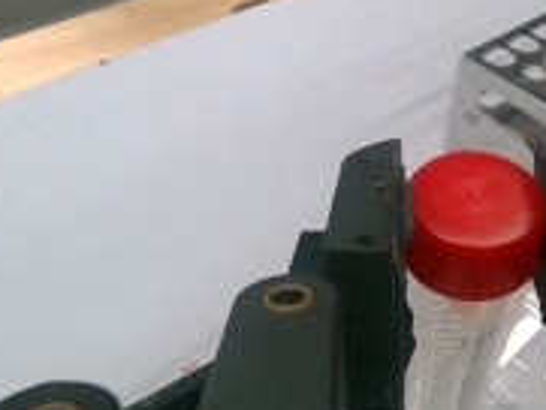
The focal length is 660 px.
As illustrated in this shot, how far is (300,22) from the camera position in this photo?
52.8 cm

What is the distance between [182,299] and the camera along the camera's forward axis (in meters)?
0.345

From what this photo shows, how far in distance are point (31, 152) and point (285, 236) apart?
16.8 cm

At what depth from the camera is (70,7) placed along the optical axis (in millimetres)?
1918

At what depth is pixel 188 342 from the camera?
328 millimetres

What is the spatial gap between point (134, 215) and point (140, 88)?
119 millimetres

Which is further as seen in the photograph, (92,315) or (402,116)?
(402,116)

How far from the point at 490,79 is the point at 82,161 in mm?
246

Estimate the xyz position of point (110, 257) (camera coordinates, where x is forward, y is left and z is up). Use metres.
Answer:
(0.367, 0.083, -0.027)

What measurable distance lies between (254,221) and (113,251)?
0.248 feet

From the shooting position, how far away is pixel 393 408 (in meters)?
0.081

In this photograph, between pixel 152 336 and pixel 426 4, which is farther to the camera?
pixel 426 4

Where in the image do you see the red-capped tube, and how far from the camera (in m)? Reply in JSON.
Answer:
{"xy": [475, 224], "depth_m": 0.090}

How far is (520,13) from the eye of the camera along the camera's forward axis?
53.5cm

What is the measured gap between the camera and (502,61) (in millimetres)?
360

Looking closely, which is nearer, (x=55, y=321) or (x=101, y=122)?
(x=55, y=321)

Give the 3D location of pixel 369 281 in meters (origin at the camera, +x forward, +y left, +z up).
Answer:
(0.076, -0.011, -0.009)

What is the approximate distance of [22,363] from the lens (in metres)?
0.326
